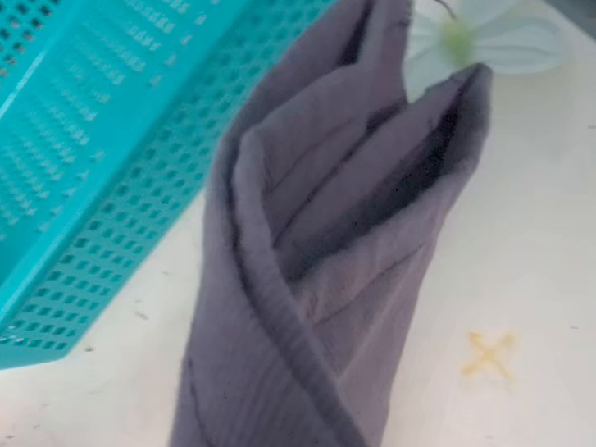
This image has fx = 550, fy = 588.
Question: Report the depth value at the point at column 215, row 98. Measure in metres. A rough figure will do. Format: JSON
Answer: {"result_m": 0.28}

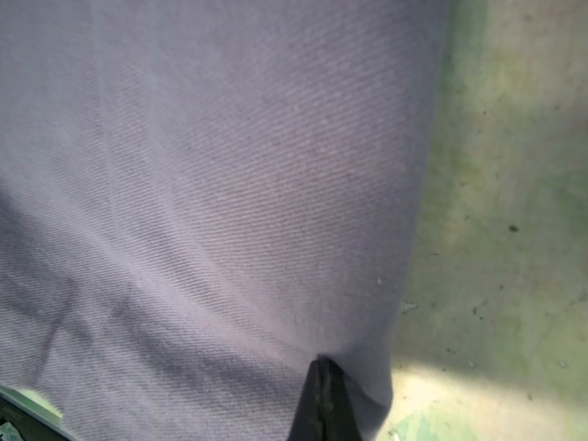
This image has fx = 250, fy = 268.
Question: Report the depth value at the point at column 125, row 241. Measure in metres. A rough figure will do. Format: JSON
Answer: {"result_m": 0.11}

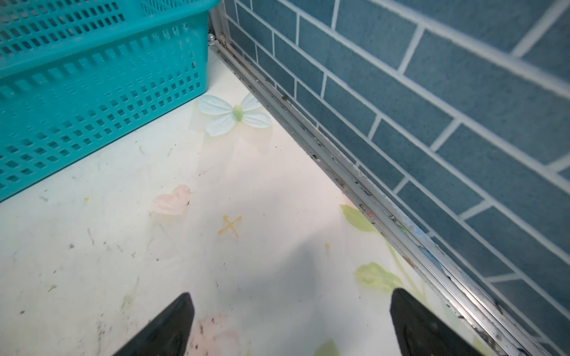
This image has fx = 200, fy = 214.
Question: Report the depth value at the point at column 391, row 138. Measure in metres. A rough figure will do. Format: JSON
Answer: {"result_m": 0.23}

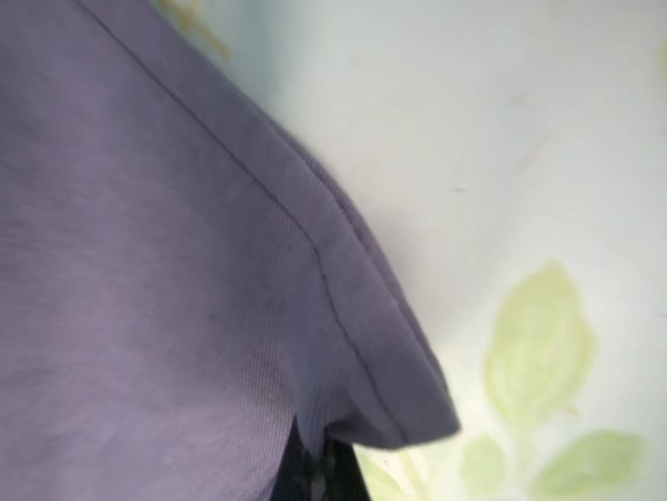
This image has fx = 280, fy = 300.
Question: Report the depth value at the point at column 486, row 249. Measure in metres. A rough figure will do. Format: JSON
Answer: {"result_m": 0.09}

